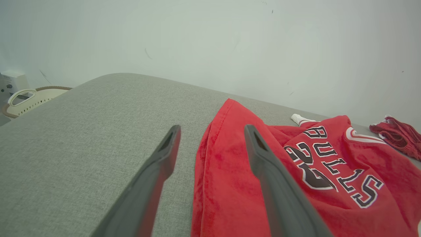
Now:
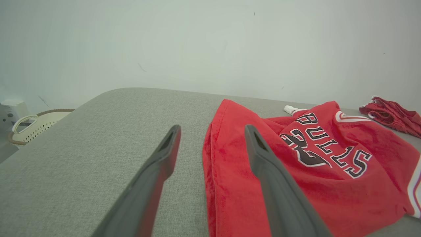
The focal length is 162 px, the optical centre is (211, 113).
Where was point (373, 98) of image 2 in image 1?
[386, 118]
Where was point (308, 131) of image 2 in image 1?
[316, 146]
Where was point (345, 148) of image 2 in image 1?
[354, 170]
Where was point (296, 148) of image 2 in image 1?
[302, 166]
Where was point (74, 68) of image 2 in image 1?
[78, 46]
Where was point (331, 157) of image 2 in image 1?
[338, 179]
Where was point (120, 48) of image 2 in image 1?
[127, 31]
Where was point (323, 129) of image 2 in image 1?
[331, 145]
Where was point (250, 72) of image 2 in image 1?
[259, 73]
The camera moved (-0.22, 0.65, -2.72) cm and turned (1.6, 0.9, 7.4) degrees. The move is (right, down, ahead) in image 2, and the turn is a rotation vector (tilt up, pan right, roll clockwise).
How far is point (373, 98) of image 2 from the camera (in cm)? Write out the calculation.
Match in image 1: (386, 118)
Lens distortion: too large to triangulate
Estimated depth ≈ 46.7 cm
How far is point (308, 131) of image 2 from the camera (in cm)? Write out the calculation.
Match in image 1: (316, 146)
Lens distortion: small
Corrected for the turn = (316, 146) rotated by (-1.6, -0.9, -7.4) degrees = (317, 137)
Parallax in x = 317 − 308 = 9 px, too small to triangulate
Estimated depth ≈ 29.2 cm
